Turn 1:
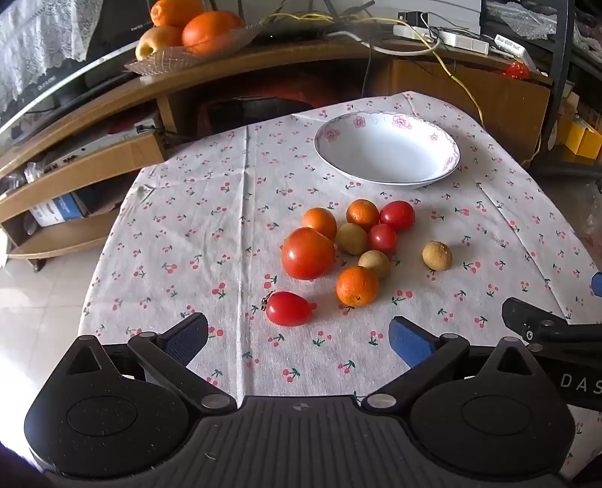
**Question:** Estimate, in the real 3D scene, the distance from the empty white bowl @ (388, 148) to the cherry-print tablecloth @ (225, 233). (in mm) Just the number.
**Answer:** 238

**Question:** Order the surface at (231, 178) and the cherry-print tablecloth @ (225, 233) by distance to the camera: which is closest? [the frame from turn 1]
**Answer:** cherry-print tablecloth @ (225, 233)

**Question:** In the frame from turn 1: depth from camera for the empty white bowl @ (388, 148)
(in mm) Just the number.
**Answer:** 349

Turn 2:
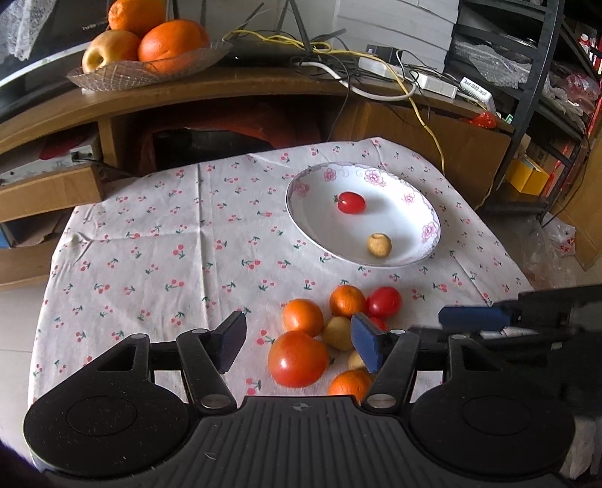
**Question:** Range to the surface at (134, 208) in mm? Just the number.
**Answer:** 314

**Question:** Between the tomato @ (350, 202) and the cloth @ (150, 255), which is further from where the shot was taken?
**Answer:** tomato

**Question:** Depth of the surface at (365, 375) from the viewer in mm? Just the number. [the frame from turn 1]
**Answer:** 185

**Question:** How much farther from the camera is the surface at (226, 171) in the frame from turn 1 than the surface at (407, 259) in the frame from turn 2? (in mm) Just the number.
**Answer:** 85

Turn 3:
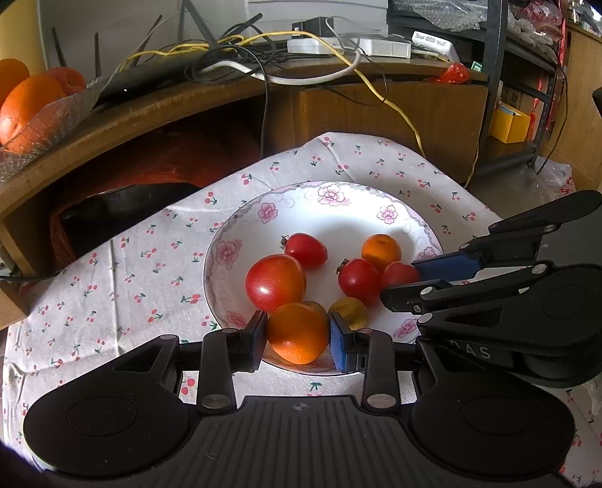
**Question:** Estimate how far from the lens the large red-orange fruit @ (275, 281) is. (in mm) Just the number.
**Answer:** 180

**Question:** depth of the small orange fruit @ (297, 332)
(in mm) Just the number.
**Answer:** 138

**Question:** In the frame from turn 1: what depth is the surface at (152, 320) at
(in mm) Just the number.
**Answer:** 226

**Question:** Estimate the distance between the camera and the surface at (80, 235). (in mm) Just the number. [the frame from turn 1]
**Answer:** 547

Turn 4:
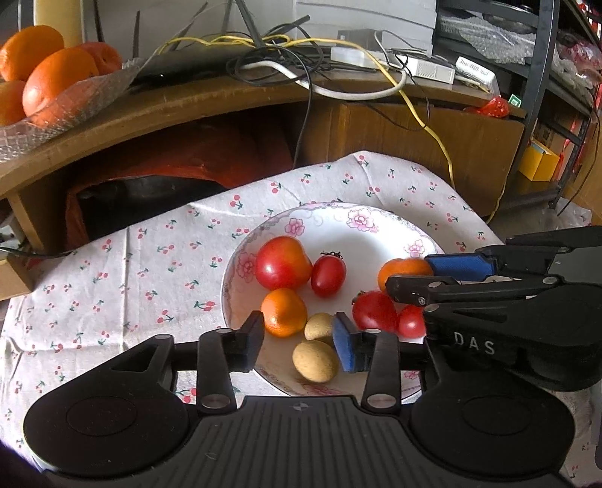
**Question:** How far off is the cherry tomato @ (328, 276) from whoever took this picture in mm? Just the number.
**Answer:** 211

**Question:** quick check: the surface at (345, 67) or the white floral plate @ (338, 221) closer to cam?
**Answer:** white floral plate @ (338, 221)

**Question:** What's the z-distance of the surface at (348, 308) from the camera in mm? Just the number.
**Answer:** 216

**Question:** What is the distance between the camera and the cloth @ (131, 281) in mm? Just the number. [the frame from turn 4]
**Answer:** 235

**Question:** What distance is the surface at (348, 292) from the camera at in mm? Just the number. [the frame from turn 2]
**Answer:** 236

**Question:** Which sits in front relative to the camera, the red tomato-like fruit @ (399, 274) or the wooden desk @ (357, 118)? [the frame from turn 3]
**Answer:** red tomato-like fruit

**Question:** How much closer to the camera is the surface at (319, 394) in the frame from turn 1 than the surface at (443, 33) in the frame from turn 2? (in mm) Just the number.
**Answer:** 402

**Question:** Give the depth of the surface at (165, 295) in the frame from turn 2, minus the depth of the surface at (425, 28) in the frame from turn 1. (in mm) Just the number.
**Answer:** -178

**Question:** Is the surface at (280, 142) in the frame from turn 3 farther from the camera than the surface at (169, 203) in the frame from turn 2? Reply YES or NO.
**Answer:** YES

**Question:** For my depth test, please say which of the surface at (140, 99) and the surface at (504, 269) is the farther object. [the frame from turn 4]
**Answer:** surface at (140, 99)

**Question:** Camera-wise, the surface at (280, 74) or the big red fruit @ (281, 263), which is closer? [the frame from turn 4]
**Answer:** big red fruit @ (281, 263)

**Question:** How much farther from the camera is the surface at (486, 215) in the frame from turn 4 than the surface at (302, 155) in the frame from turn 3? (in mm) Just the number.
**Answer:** 197

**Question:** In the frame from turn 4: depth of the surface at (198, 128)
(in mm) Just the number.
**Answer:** 346

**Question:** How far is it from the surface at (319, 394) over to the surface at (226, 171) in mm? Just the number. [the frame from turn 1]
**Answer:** 302

